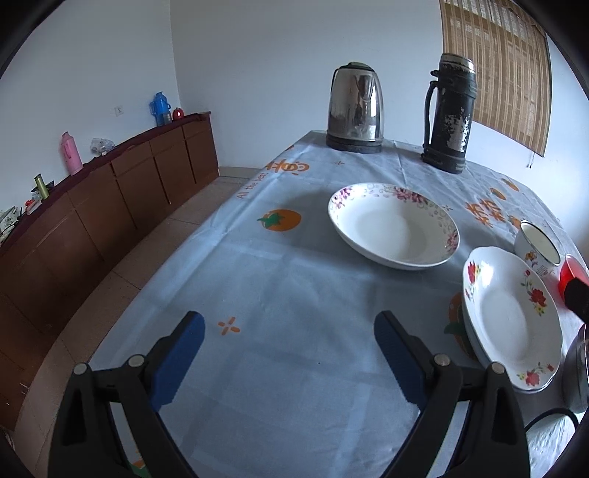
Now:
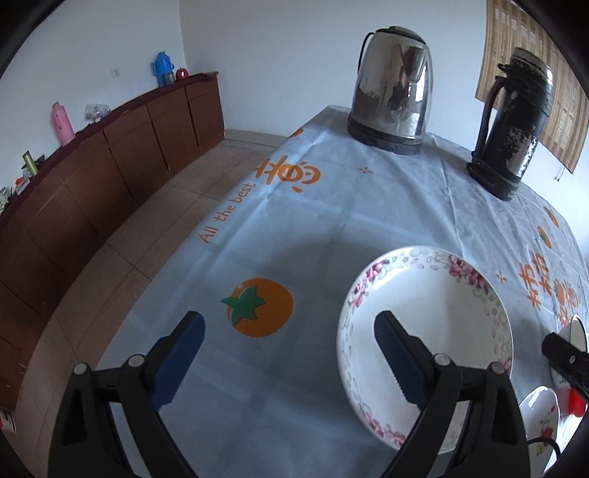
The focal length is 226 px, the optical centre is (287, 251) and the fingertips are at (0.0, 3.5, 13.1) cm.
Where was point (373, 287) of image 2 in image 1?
[347, 203]
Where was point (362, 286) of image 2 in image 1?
[339, 198]
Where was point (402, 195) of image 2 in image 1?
[364, 172]
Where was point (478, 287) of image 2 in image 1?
[419, 202]
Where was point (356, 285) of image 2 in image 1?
[335, 196]
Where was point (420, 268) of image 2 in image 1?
[377, 196]
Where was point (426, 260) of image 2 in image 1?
[379, 191]
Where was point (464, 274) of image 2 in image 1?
[408, 196]
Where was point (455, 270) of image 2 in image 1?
[400, 195]
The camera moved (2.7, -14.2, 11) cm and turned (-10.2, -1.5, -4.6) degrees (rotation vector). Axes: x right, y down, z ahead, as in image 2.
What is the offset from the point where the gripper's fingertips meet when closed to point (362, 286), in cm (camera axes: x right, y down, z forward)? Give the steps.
In image 1: (339, 198)
Lens distortion: small
With the camera's turn undone = (339, 198) rotated by (10.2, 1.5, 4.6) degrees = (355, 158)
Disparity in y = 158 - 286 = -128 px
Pixels from centre = 158 - 251 = -93 px
Depth = (focal length · move down - pixels from centre · move ahead) / disparity = (226 · (-14.2) - (-93) · 11) / (-128) = (-3209.2 - (-1023)) / (-128) = -2186.2 / (-128) = 17.1 cm
Right of the camera ≈ 6.0 cm
Down from the camera ≈ 2.8 cm
From the fingertips = (right, down, depth) - fingertips = (6.0, 2.8, 17.1) - (0.0, 3.5, 13.1) = (6.0, -0.7, 4.0) cm
Between the fingers? no
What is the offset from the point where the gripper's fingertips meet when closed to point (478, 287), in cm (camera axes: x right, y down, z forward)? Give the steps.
In image 1: (419, 202)
Lens distortion: too large to triangulate
Depth ≈ 15.9 cm
Right of the camera ≈ 18.5 cm
Down from the camera ≈ 3.5 cm
From the fingertips = (right, down, depth) - fingertips = (18.5, 3.5, 15.9) - (0.0, 3.5, 13.1) = (18.5, 0.0, 2.8) cm
Between the fingers? no
